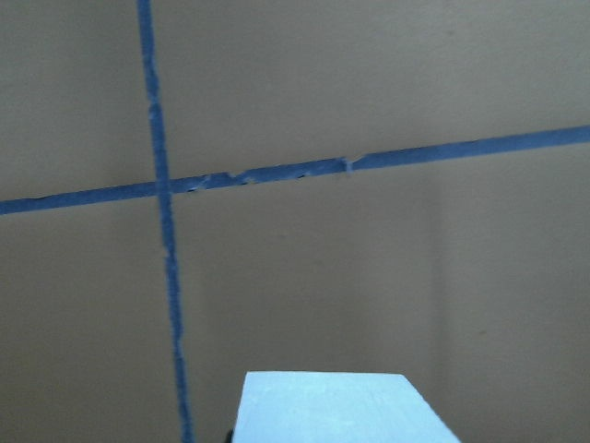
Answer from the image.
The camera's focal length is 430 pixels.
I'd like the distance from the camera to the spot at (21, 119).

The spot at (21, 119) sits about 311 mm away.

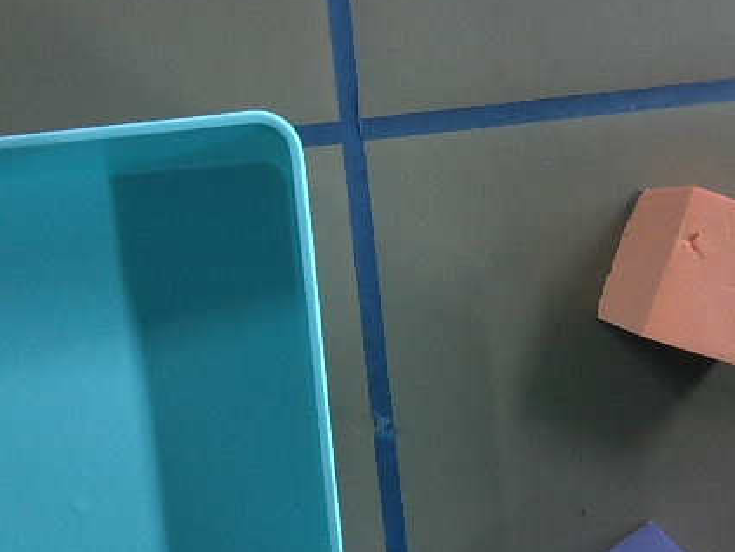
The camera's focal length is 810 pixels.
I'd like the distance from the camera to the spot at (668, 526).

The spot at (668, 526) sits about 383 mm away.

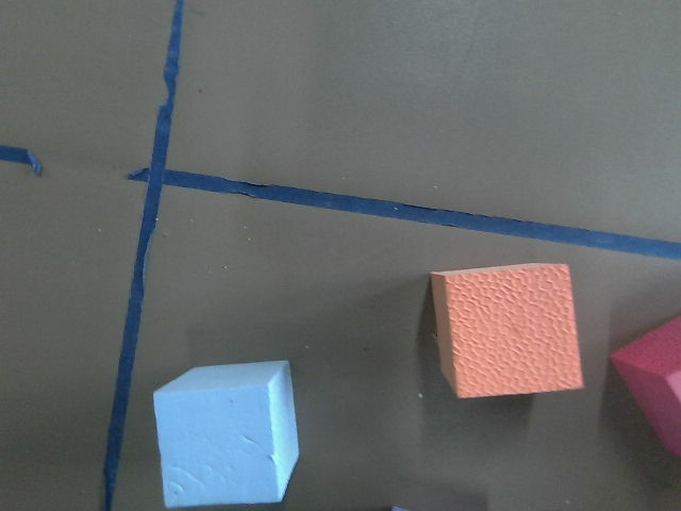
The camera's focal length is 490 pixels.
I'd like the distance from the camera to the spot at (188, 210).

The spot at (188, 210) sits about 314 mm away.

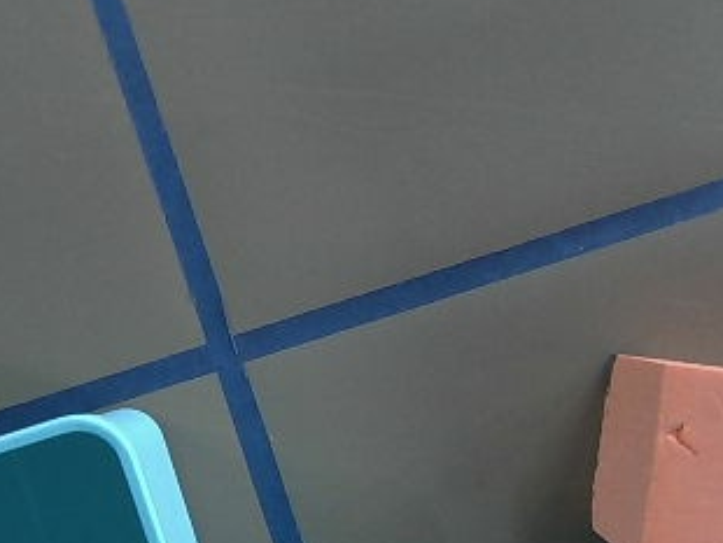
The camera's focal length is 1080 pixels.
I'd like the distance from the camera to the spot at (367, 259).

The spot at (367, 259) sits about 368 mm away.

